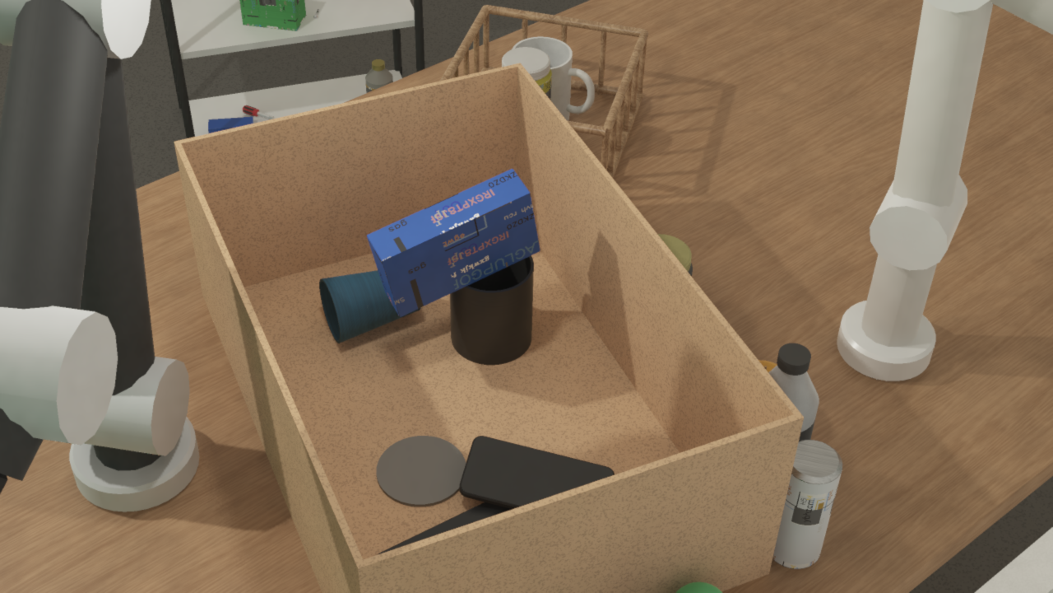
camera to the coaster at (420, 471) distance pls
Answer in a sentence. The picture puts the coaster at (420, 471) at a depth of 1.40 m.
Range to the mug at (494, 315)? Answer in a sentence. The mug at (494, 315) lies at roughly 1.47 m from the camera.
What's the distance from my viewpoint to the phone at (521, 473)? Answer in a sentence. As far as I can tell, the phone at (521, 473) is 1.38 m from the camera.
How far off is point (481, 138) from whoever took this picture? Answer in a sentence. Measured from the camera, point (481, 138) is 1.62 m away.
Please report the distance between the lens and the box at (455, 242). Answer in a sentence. The camera sees the box at (455, 242) at a depth of 1.40 m.
